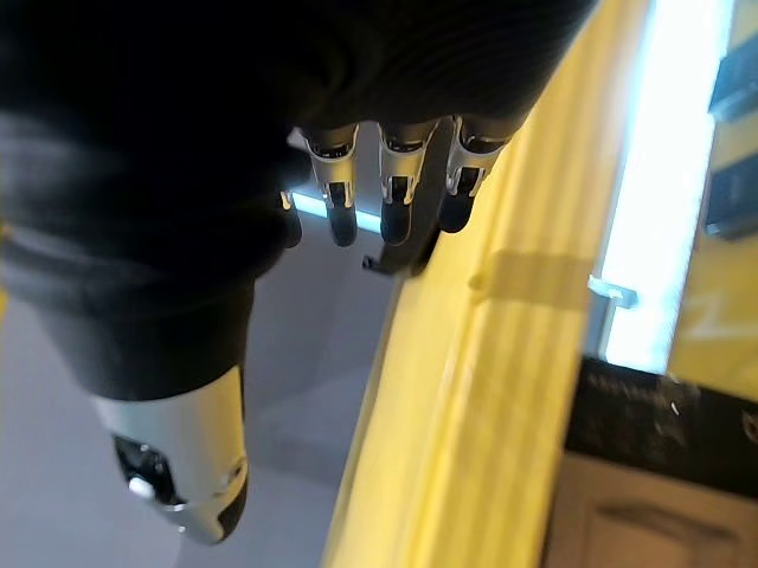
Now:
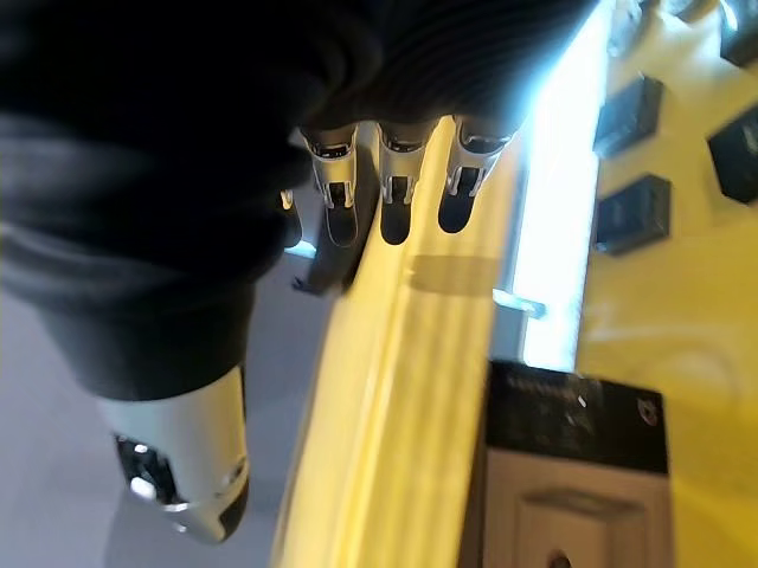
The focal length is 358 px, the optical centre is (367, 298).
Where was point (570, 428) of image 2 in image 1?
[657, 438]
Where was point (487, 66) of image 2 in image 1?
on the gripper
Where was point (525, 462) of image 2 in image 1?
[601, 471]
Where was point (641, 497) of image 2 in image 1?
[736, 522]
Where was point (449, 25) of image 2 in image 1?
on the gripper
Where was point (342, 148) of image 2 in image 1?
on the gripper
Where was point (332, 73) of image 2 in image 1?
on the gripper
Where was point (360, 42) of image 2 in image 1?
on the gripper
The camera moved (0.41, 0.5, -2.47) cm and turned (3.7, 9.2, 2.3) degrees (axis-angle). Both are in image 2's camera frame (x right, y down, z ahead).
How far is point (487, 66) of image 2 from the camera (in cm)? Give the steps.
Match in image 1: it moves with the camera, so can't triangulate
Estimated depth ≈ 6.7 cm
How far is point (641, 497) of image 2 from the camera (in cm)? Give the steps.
Match in image 1: (736, 522)
Lens distortion: too large to triangulate
Estimated depth ≈ 42.6 cm
